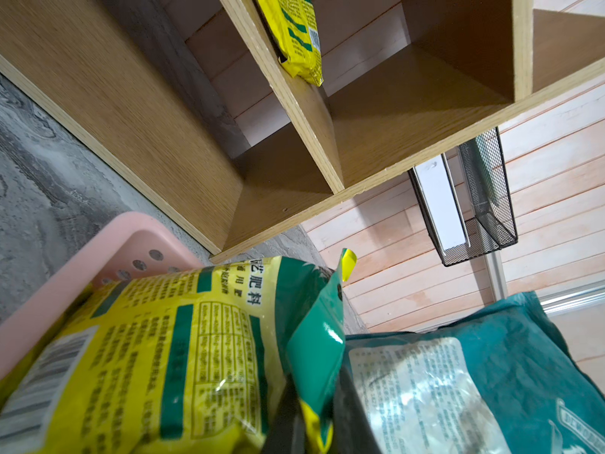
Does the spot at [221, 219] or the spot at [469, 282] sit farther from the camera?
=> The spot at [469, 282].
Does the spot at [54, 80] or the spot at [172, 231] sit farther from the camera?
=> The spot at [172, 231].
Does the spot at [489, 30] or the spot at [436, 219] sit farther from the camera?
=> The spot at [436, 219].
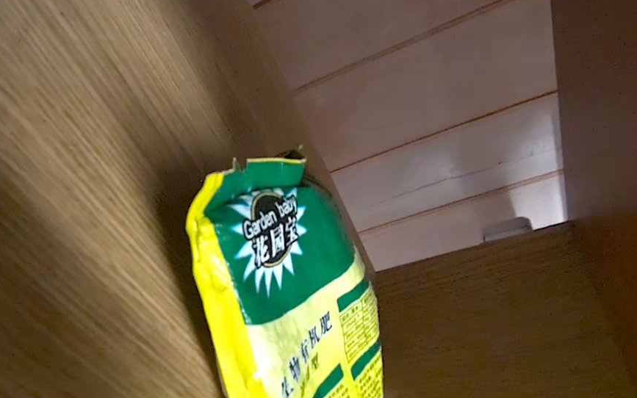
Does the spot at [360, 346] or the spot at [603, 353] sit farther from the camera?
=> The spot at [603, 353].
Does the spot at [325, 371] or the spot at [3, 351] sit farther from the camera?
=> The spot at [325, 371].
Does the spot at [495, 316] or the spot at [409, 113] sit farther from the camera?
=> The spot at [409, 113].
